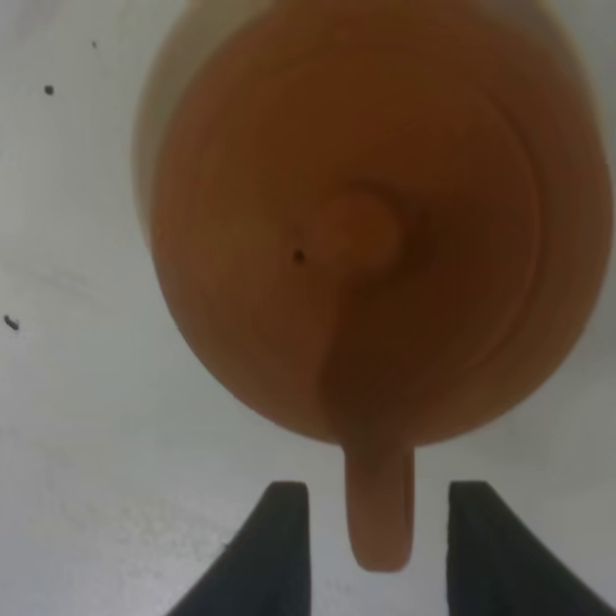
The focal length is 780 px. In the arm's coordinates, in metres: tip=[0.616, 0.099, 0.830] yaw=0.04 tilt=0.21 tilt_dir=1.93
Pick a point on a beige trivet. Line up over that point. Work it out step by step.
Beige trivet: at (157, 98)
Going straight down, the gripper lands at: (395, 370)
Offset right in the picture: about -0.054 m
Offset up in the picture: about 0.067 m
Picture right, in the arm's axes = (cos(yaw), sin(yaw)) = (cos(0.04), sin(0.04)) = (0.999, 0.040)
Picture up, in the arm's axes = (-sin(yaw), cos(yaw)) = (-0.040, 0.999)
Move = offset right * picture right + offset up * picture up = -0.054 * (0.999, 0.040) + 0.067 * (-0.040, 0.999) = (-0.057, 0.065) m
New position = tip + move = (0.616, 0.099) + (-0.057, 0.065) = (0.559, 0.164) m
Length of the move = sqrt((-0.057)^2 + 0.065^2) = 0.086 m
Already lined up (within 0.02 m)? 0.086 >= 0.02, so no
